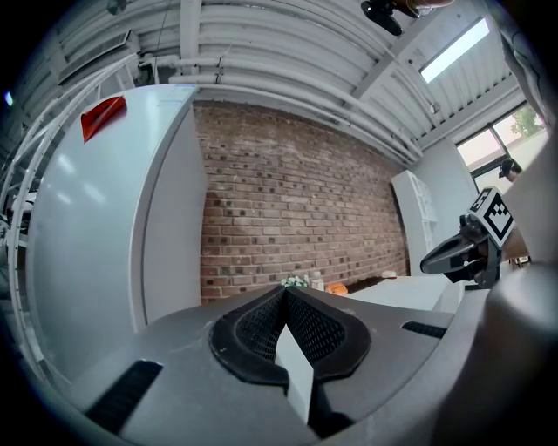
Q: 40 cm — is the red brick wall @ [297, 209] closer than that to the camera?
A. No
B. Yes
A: A
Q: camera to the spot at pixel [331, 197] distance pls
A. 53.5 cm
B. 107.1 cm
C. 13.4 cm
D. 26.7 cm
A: B
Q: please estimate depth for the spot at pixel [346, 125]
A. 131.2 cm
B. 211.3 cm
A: A
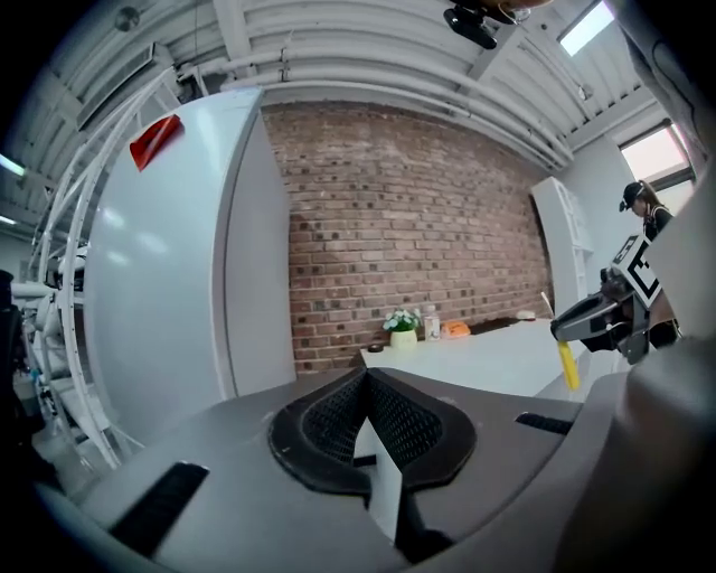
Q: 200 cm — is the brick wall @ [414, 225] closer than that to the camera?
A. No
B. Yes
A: B
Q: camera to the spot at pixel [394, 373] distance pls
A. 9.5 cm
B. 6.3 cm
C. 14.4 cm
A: A
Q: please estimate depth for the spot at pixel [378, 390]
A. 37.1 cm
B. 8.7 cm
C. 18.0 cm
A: B
